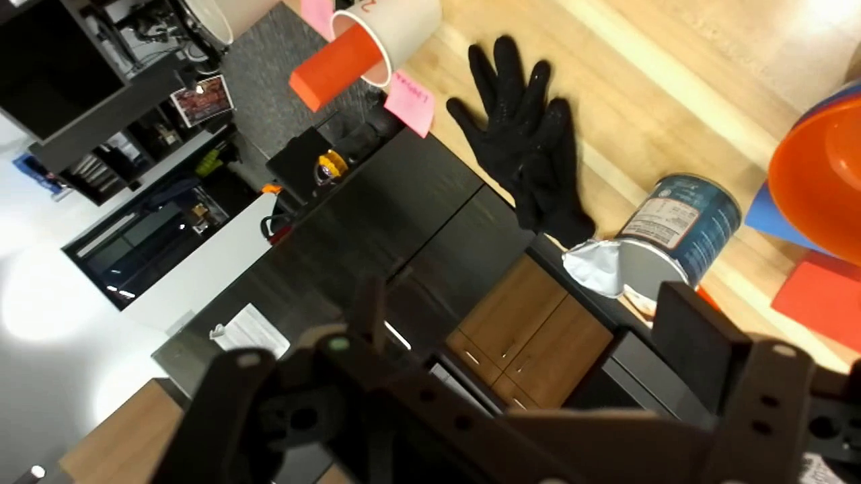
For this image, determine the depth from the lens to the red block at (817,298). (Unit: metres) The depth is 0.367 metres.
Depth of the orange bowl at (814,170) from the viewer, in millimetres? Roughly 314 millimetres from the viewpoint.
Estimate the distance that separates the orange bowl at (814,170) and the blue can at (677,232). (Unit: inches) My estimate is 3.8 inches.
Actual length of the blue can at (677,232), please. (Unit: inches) Around 4.3 inches long.
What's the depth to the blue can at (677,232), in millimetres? About 384 millimetres.
